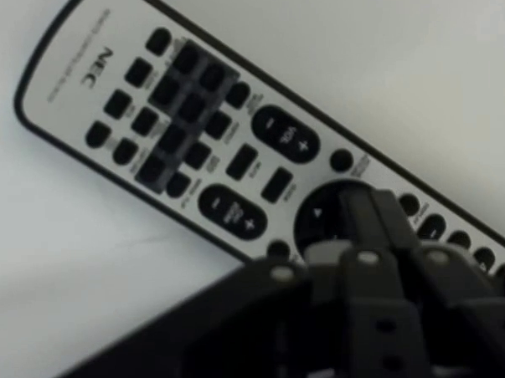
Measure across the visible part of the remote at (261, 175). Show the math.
Actual span ≈ 4.9 cm
Edges: (215, 243), (310, 105)
Span in pixels = sqrt((310 - 215)^2 + (243 - 105)^2) = 168 px
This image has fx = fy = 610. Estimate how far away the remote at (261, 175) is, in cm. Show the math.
Depth = focal length * actual span / span in pixels = 610 * 4.9 / 168 = 17.8 cm
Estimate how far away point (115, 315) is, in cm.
20.1
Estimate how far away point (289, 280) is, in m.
0.118
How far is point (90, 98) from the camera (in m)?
0.168
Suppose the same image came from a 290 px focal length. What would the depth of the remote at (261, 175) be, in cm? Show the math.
Depth = focal length * actual span / span in pixels = 290 * 4.9 / 168 = 8.5 cm
